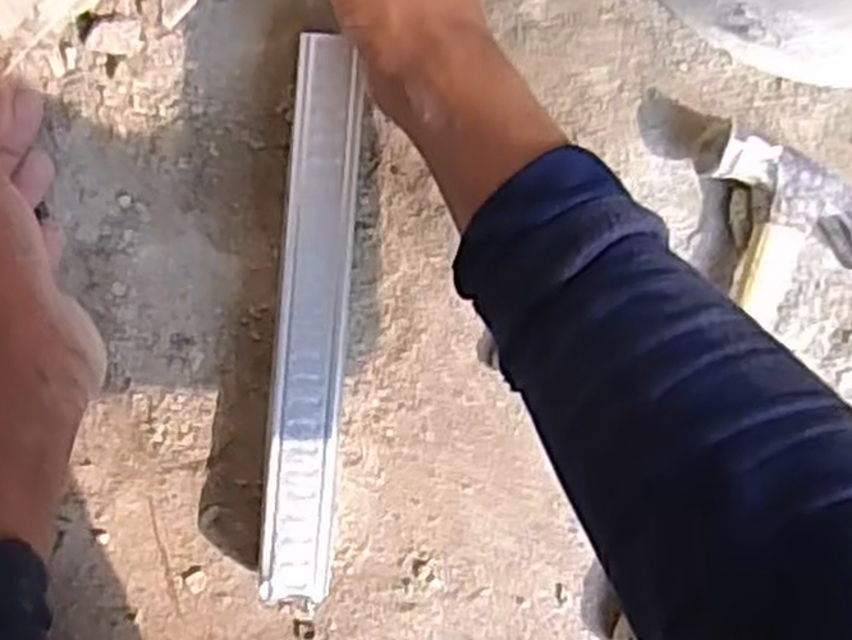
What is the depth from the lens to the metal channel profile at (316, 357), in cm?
46.1
